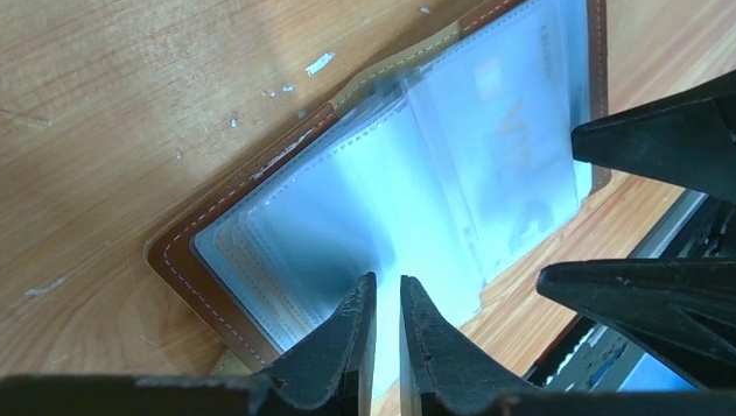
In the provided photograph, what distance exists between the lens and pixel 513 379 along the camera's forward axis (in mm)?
77

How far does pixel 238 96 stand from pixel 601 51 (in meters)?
0.12

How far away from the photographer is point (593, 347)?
0.34m

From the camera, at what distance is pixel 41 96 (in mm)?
94

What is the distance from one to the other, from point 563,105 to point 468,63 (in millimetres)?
47

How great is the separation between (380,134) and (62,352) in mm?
90

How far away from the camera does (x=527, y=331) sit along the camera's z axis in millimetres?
259

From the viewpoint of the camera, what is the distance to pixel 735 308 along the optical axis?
112mm

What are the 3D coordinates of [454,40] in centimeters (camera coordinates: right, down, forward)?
(2.4, -4.7, 14.2)

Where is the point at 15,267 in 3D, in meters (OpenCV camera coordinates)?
(-0.068, 0.012, 0.100)

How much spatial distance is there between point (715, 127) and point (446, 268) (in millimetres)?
95

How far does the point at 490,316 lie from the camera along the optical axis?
0.751 ft

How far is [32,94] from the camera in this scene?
0.305ft

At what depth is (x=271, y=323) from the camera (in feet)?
0.45

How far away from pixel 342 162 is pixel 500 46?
0.06m

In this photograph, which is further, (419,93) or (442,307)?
(442,307)

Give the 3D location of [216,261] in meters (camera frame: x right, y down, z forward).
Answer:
(-0.036, 0.013, 0.122)

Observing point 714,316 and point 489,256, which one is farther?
point 489,256

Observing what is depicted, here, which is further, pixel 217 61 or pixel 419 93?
pixel 419 93

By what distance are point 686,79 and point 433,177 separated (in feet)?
0.74

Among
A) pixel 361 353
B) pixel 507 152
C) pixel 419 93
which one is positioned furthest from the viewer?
pixel 507 152

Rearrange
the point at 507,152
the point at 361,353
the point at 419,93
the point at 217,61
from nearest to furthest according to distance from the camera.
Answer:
the point at 361,353 → the point at 217,61 → the point at 419,93 → the point at 507,152

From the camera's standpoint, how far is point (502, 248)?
18.2 cm
